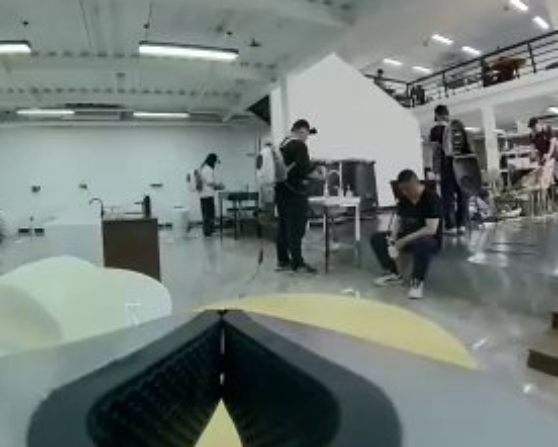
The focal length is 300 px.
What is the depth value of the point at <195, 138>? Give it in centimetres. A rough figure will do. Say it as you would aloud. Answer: five hundred three centimetres
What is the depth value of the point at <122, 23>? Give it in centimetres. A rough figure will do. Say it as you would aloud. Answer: two hundred sixty-one centimetres
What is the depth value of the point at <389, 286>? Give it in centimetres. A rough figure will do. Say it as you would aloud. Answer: two hundred eighty-two centimetres
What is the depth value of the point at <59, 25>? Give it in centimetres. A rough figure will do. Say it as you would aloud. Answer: two hundred thirty-five centimetres
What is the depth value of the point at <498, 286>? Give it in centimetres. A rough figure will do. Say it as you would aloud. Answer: two hundred fifteen centimetres
